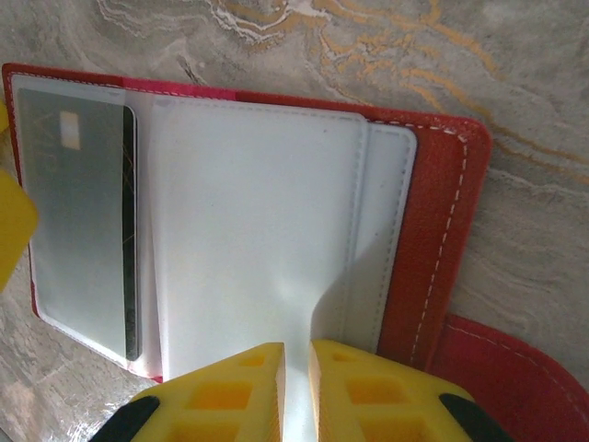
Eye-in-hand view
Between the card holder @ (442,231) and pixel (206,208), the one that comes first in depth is the card holder @ (442,231).
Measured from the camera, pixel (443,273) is 73 mm away.
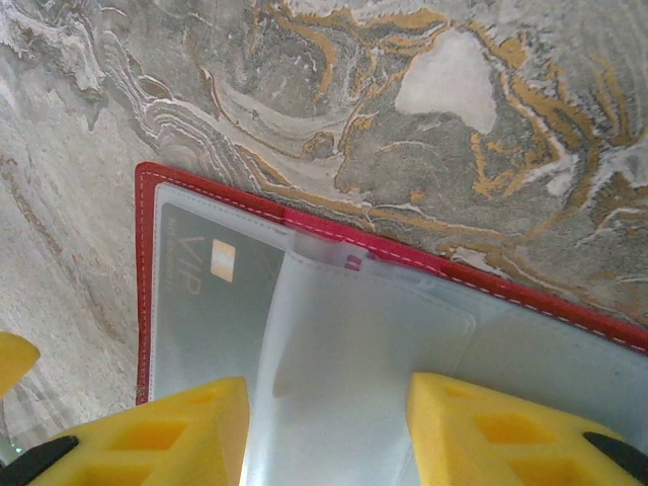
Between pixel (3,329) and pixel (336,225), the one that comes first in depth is pixel (336,225).
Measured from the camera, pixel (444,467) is 70 mm away.
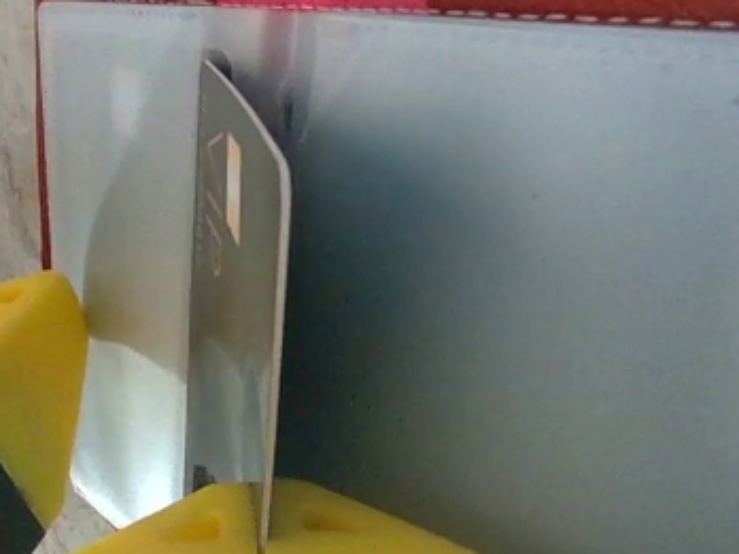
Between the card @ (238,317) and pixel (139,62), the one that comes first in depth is the card @ (238,317).
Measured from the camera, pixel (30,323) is 130 mm away.
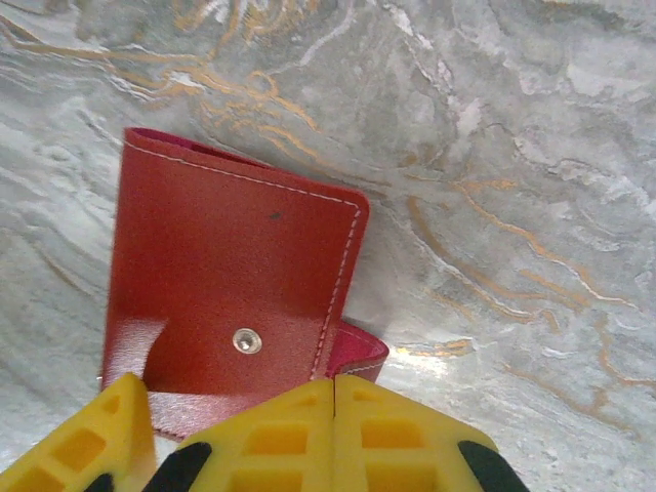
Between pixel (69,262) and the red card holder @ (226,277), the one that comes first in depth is the red card holder @ (226,277).
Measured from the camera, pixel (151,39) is 120 mm away.
